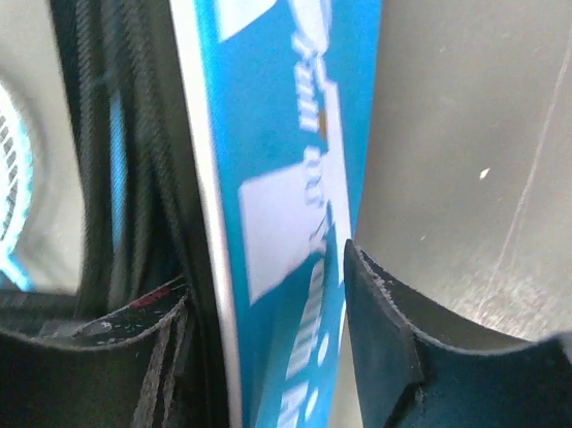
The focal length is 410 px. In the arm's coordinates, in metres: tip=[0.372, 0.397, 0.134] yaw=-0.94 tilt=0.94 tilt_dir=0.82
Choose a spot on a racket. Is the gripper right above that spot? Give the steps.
Racket: pixel (0, 143)
Where the gripper would land: (337, 235)
Error right in the image ≈ -0.274 m
Error up in the image ≈ 0.070 m
Image right, in the arm's axes = (cos(yaw), sin(yaw)) = (cos(-0.94), sin(-0.94)) = (0.590, -0.808)
Image up, in the arm's axes = (-sin(yaw), cos(yaw)) = (0.808, 0.590)
Move = error right · image right + error up · image up = -0.274 · (0.590, -0.808) + 0.070 · (0.808, 0.590) = (-0.105, 0.263) m
Goal = tip + move = (0.372, 0.397) + (-0.105, 0.263) = (0.267, 0.660) m
Length of the move = √((-0.105)² + 0.263²) = 0.283 m
Lined up (within 0.02 m)? 0.283 ≥ 0.02, so no
